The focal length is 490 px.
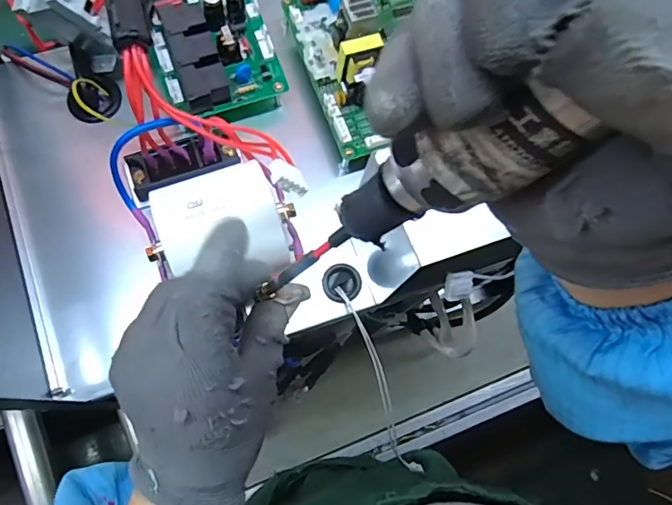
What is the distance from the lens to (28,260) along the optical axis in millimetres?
343

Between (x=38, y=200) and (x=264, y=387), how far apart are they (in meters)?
0.282

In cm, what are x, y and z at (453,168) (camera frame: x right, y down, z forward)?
(3.2, -2.2, 14.3)

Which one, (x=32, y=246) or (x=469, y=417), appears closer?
(x=32, y=246)

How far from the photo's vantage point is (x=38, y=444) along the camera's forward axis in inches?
24.07

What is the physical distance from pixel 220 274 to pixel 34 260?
0.753 feet

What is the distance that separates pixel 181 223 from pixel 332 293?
133 millimetres

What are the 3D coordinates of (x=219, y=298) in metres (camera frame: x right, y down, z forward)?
(-0.051, 0.020, 0.204)

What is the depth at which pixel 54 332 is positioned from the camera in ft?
1.113

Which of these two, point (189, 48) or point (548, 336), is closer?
point (548, 336)

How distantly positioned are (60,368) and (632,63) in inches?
14.26

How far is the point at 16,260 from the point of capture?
1.068 feet

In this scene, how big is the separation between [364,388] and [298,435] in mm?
110

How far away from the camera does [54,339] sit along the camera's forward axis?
1.104 ft

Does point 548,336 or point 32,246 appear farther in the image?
point 32,246

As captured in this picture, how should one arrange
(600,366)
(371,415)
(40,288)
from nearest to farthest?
(600,366), (40,288), (371,415)

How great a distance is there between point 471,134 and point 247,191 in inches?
7.35

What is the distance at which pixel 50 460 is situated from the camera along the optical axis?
0.611 m

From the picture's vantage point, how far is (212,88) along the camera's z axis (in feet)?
1.187

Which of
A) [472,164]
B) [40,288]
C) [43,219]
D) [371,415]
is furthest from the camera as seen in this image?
[371,415]

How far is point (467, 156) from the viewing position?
0.138 meters

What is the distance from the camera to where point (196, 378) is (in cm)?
19.6

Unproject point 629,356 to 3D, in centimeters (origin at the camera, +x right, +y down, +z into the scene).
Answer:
(12.0, 4.4, 21.4)
